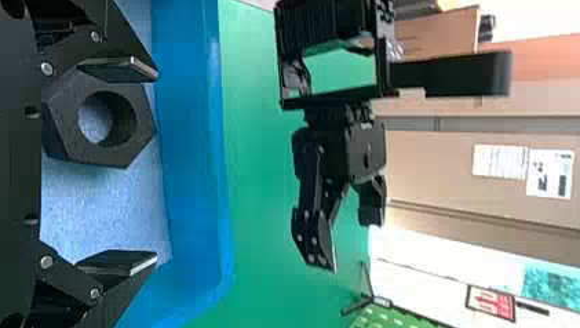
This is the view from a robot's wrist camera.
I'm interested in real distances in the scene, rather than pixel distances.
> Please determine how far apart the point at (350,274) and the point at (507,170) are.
Estimated: 140.9cm.
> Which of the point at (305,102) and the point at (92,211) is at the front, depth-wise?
The point at (305,102).
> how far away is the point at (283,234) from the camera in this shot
Approximately 58.4cm.
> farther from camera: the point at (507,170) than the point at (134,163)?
yes
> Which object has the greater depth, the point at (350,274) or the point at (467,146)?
The point at (467,146) is further away.
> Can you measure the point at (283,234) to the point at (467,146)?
Somewhere around 168.2cm.
